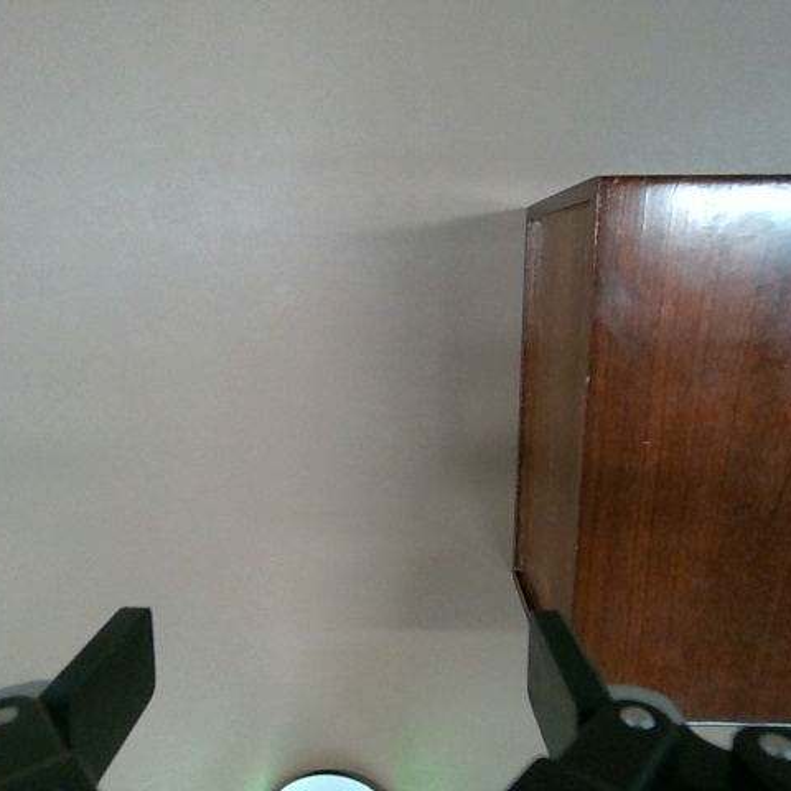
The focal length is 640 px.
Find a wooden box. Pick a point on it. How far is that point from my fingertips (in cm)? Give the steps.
Where the fingertips would meet: at (340, 644), depth ≈ 16.4 cm
Wooden box: at (739, 445), depth ≈ 37.8 cm
Forward = object depth - fingertip depth = 37.8 - 16.4 = 21.4 cm
Right of the fingertips ≈ 22.3 cm
Down from the fingertips ≈ -3.7 cm
Distance = √(forward² + right² + down²) = √(21.4² + 22.3² + (-3.7)²) = 31.1 cm
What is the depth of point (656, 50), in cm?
52.7
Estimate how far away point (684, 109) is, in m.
0.536
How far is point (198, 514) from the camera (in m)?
0.630
